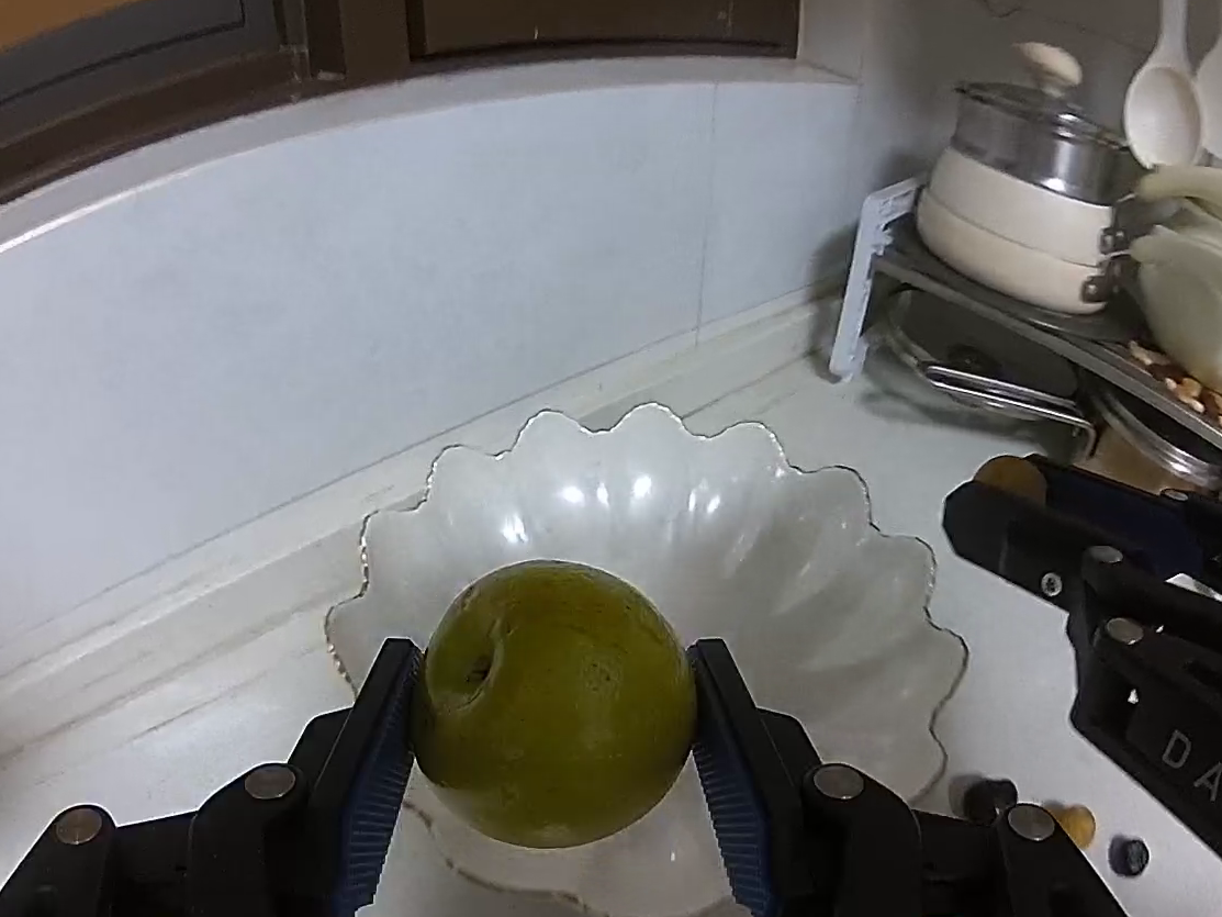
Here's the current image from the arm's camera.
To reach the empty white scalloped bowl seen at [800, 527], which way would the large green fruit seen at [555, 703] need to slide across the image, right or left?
right
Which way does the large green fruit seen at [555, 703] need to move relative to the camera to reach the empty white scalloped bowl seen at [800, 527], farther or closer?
farther
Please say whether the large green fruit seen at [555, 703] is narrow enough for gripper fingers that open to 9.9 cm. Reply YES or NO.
YES
